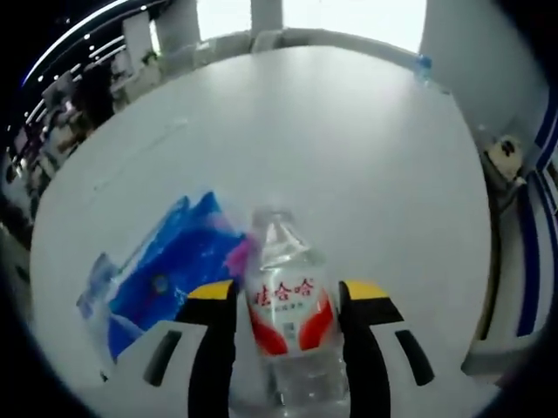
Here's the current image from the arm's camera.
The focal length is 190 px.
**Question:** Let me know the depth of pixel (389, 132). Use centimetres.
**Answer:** about 27.5 centimetres

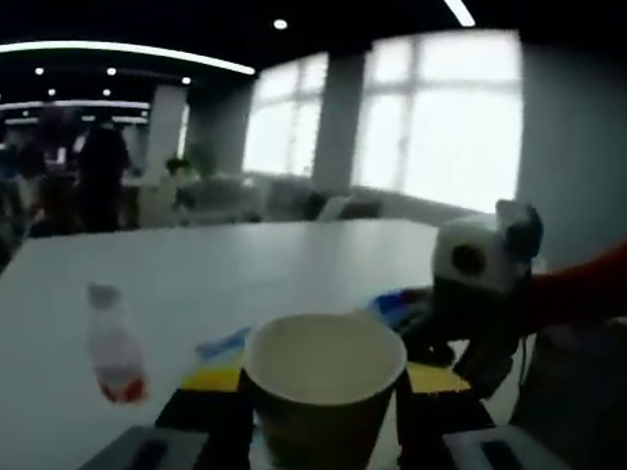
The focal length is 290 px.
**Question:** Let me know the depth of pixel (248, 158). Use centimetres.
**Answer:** about 469.8 centimetres

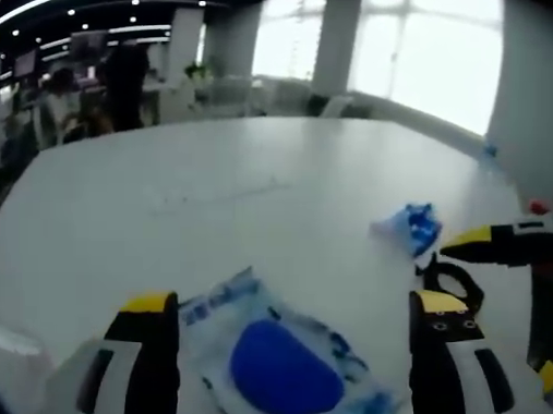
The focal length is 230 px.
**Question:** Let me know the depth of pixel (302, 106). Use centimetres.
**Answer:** about 247.6 centimetres

